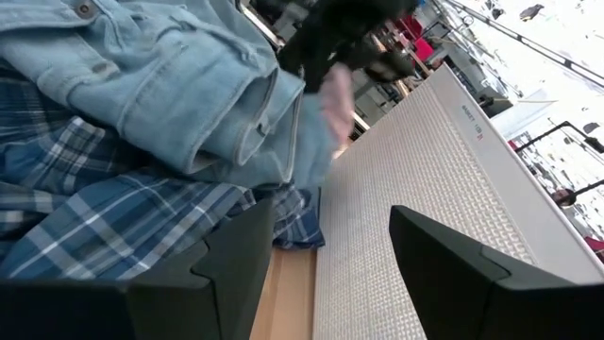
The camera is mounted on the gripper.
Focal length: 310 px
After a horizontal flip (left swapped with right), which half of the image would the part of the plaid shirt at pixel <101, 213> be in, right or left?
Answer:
right
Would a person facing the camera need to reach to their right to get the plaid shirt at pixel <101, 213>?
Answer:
yes
